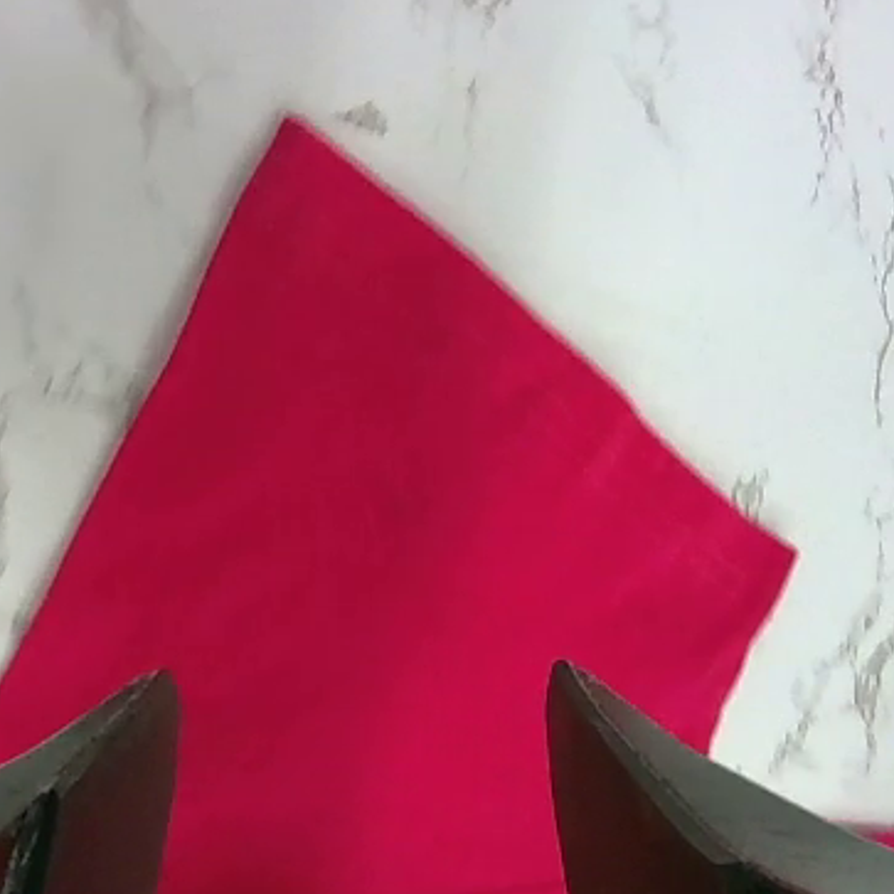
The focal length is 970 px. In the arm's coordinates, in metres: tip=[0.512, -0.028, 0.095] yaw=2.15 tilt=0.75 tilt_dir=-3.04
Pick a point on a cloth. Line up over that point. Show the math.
Cloth: pixel (380, 503)
Where the gripper would land: (226, 580)
Error right in the image ≈ 0.037 m
Error up in the image ≈ 0.015 m
Image right, in the arm's axes = (cos(yaw), sin(yaw)) = (cos(2.15), sin(2.15)) = (-0.547, 0.837)
Image up, in the arm's axes = (-sin(yaw), cos(yaw)) = (-0.837, -0.547)
Move = error right × image right + error up × image up = 0.037 × (-0.547, 0.837) + 0.015 × (-0.837, -0.547) = (-0.033, 0.023) m
Goal = tip + move = (0.512, -0.028) + (-0.033, 0.023) = (0.479, -0.005) m
Distance to move = √((-0.033)² + 0.023²) = 0.040 m
Lined up before the move (within 0.02 m)? 0.040 ≥ 0.02, so no
